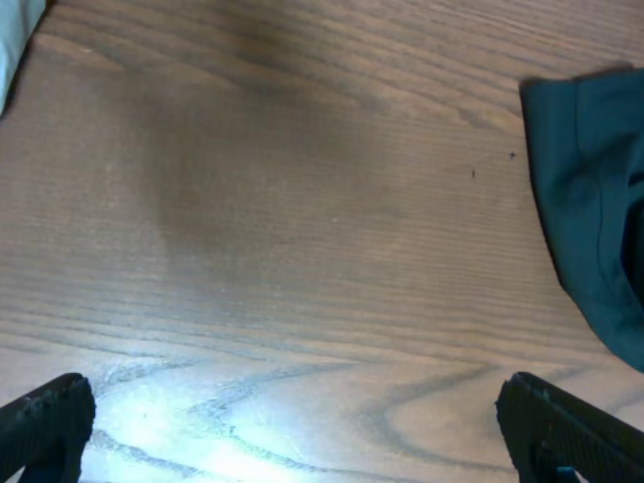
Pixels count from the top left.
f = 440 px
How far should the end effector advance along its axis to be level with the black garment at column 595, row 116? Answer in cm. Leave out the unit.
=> 29.1
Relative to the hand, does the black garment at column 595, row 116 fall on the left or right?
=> right
